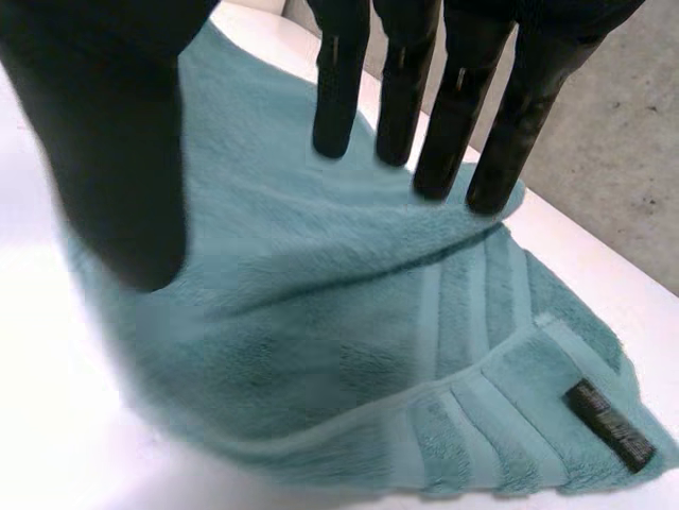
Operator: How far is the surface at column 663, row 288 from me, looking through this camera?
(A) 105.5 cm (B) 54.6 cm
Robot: (B) 54.6 cm
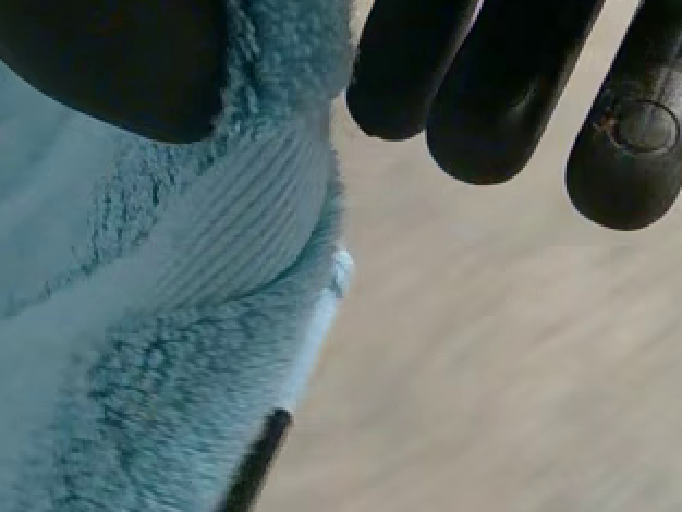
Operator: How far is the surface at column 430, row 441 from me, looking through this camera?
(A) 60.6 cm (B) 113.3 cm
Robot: (A) 60.6 cm
